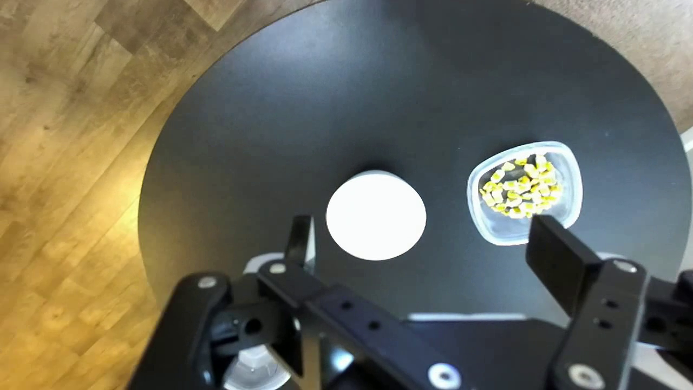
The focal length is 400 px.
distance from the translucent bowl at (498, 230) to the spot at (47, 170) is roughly 190.9 cm
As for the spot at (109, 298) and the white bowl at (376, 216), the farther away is the spot at (109, 298).
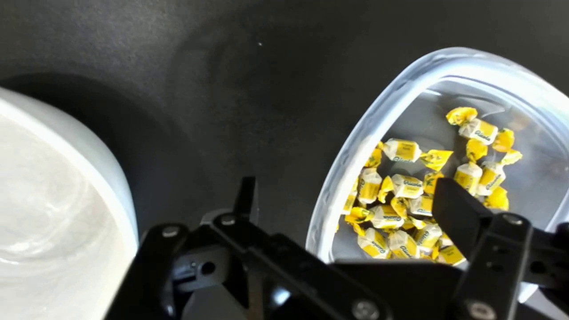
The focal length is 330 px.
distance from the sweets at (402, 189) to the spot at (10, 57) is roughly 25.9 cm
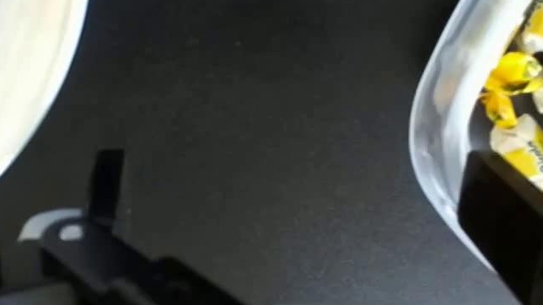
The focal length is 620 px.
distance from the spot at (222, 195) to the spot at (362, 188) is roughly 5.3 cm
